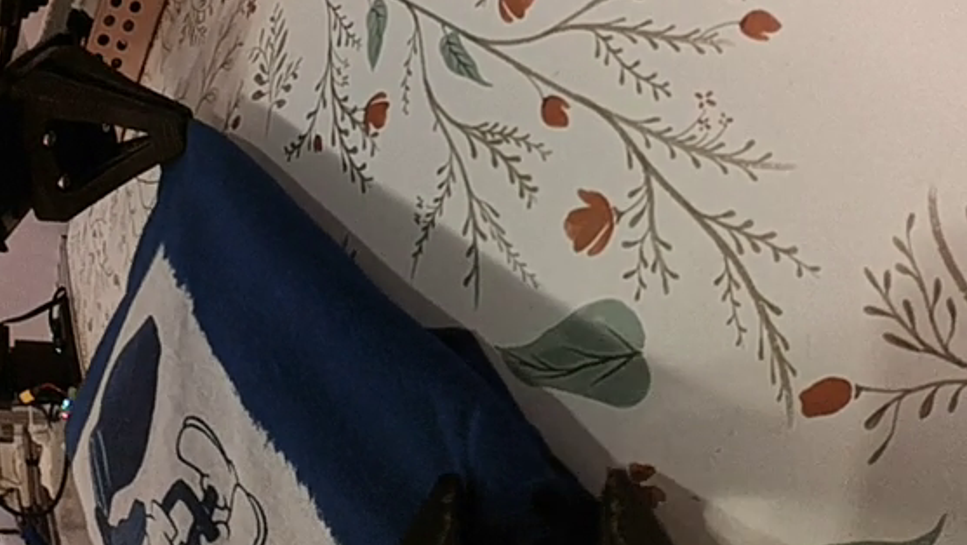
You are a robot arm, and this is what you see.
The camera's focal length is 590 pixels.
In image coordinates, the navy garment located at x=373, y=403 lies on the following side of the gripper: left.
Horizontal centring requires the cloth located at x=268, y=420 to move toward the right.
